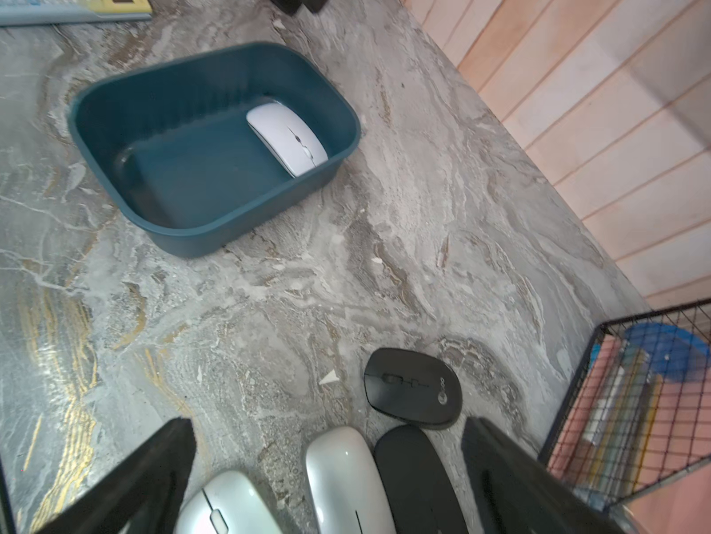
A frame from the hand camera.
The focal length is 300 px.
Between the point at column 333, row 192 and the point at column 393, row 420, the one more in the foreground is the point at column 393, row 420.
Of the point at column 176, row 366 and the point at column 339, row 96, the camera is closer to the point at column 176, row 366.
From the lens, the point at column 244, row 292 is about 27.6 cm away.
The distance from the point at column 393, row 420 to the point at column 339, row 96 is 31.7 cm.
